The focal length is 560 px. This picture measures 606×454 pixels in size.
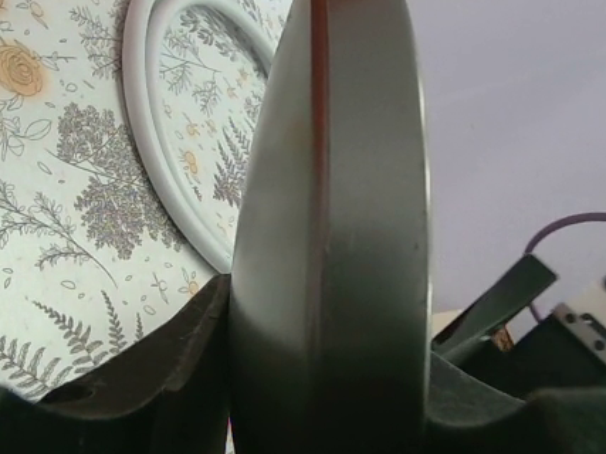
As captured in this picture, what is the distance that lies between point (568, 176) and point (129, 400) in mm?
874

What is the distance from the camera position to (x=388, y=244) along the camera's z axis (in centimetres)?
6.7

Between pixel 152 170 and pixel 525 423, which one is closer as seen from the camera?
pixel 525 423

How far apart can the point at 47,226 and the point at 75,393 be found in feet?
0.707

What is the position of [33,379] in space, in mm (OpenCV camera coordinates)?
(-118, 67, 240)

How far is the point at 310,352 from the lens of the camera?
6.5 cm

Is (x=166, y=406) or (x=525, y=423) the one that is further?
(x=166, y=406)

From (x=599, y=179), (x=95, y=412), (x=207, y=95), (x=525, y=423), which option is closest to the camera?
(x=525, y=423)

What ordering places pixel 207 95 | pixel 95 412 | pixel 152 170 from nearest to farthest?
1. pixel 95 412
2. pixel 152 170
3. pixel 207 95

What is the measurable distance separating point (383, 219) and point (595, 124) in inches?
34.49

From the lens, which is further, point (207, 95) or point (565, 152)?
point (565, 152)

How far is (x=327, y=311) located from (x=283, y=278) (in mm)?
13

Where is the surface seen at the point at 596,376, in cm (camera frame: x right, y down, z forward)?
(16.2, 8.2, 30.7)

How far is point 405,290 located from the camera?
2.60 inches

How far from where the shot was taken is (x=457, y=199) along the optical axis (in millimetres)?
894

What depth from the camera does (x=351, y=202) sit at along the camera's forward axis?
67 mm

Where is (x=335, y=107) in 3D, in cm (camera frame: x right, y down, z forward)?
(0.4, -1.5, 7.2)

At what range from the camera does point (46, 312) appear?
254mm

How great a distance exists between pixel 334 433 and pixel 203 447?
35 mm

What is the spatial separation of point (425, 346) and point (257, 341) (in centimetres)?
3.1

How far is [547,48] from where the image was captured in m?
0.853

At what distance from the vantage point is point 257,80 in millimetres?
544

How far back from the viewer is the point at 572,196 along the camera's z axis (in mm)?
829
